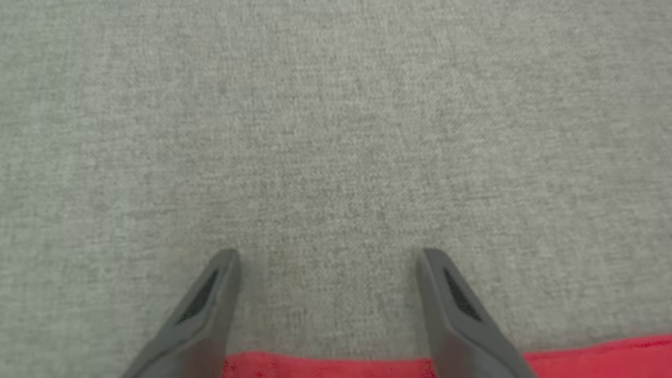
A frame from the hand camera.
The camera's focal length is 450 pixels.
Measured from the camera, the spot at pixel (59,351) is 84 mm away.
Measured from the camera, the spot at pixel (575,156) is 104 mm away.
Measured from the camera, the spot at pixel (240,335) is 86 mm away.
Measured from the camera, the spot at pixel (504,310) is 88 mm away.
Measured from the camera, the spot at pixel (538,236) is 94 mm away.
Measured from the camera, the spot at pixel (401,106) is 108 mm away.
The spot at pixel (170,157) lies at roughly 101 mm from the camera.
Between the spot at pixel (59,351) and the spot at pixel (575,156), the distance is 118 mm.
